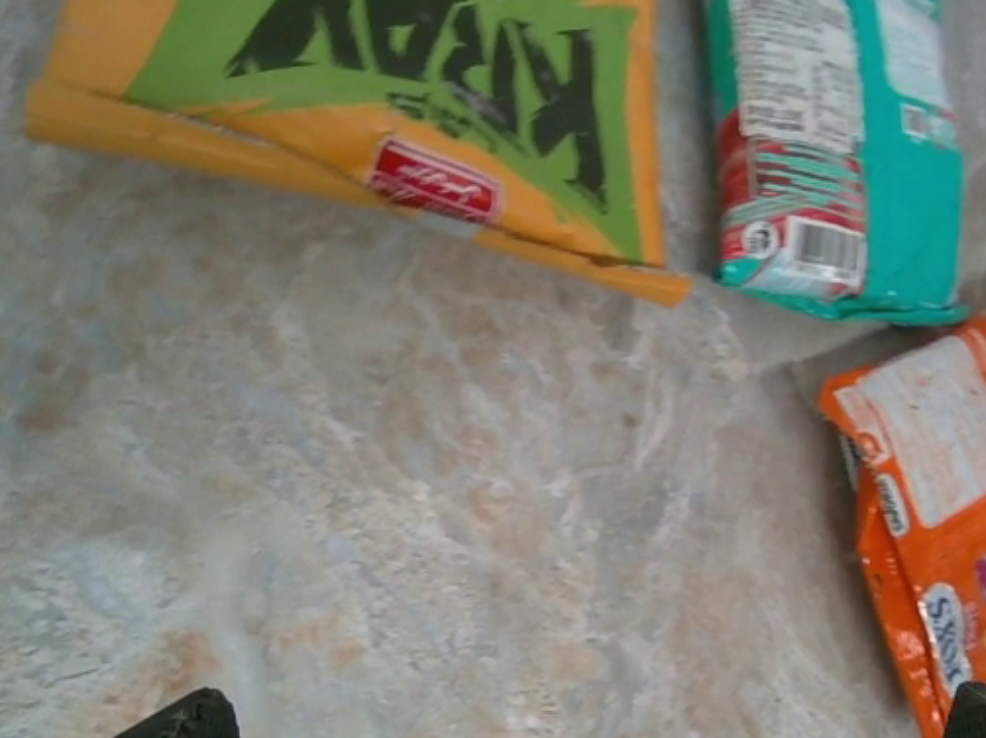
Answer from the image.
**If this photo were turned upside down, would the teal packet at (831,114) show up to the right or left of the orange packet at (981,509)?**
right

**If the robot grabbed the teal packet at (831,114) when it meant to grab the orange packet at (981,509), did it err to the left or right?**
left

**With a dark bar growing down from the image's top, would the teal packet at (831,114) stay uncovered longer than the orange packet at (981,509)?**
no

